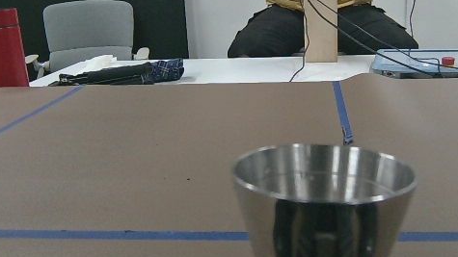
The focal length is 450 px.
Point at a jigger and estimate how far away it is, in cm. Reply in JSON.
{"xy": [323, 207], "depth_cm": 17.9}
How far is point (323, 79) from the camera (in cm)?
110.3
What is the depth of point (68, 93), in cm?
67.6
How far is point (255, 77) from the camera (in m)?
1.139
